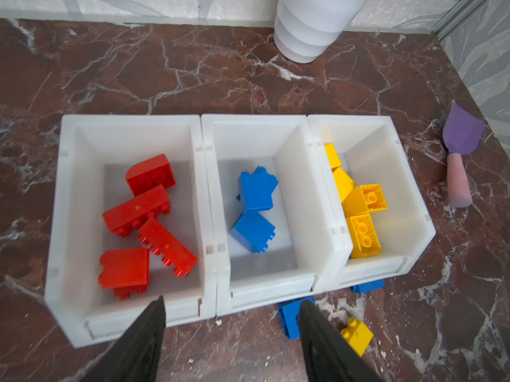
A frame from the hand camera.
Input: Measuring the gap starting at the gripper and ending at the blue brick at [367, 287], which direction would the ruler point, from the camera's view, left or right?
Output: right
Input: Reading the scene right to left like a line of text, which comes first, the blue lego at [252, 229] or the blue brick at [367, 287]?
Output: the blue brick
Input: Suppose the image is a map with north at the top. Is the blue lego at [252, 229] north of the blue brick at [367, 287]?
Output: yes
Input: With x increasing toward the image's left edge, which of the small yellow brick at [338, 165] or the blue lego at [252, 229] has the larger x?
Output: the blue lego
